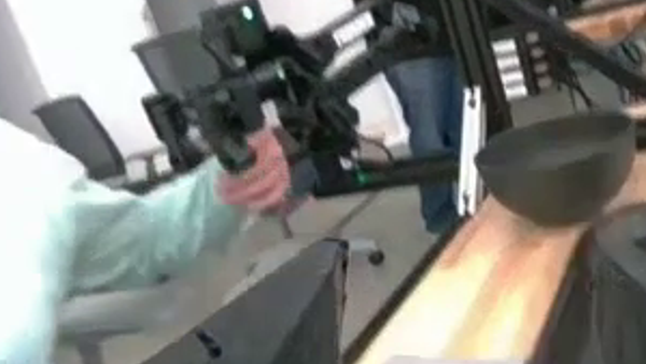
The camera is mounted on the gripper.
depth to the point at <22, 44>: 150.7 in
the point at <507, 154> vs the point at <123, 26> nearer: the point at <507, 154>
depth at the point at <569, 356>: 16.4 in
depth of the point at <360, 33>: 42.8 in
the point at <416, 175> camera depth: 35.0 in
